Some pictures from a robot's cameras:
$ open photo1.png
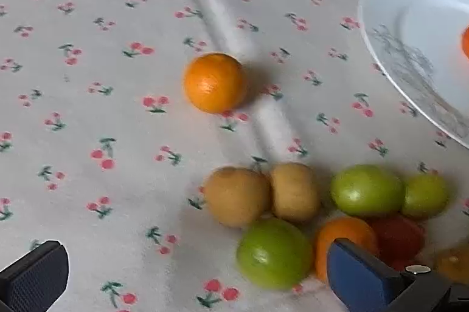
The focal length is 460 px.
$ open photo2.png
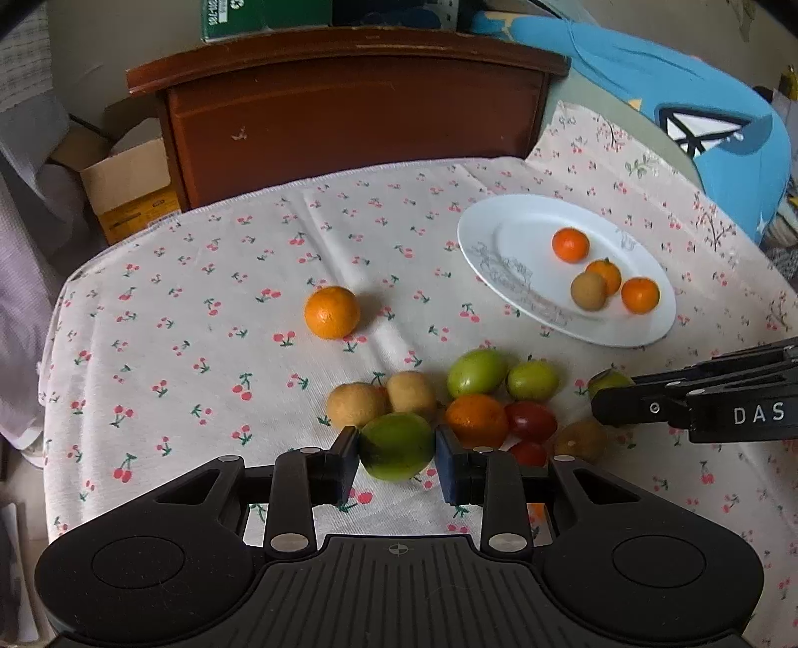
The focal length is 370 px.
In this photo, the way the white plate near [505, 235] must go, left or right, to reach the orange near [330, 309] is left.
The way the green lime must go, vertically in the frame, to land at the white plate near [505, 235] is up.
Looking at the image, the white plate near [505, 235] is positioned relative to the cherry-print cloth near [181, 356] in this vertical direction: up.
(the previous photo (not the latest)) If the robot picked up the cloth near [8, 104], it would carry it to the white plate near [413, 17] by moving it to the right in the frame.
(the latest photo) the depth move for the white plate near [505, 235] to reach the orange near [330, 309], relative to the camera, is closer
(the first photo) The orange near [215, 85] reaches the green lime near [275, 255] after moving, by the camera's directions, 23 millimetres right, 74 millimetres down and 54 millimetres back.
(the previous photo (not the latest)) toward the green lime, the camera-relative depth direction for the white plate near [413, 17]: closer
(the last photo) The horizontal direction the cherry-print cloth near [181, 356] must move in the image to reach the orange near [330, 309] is right.
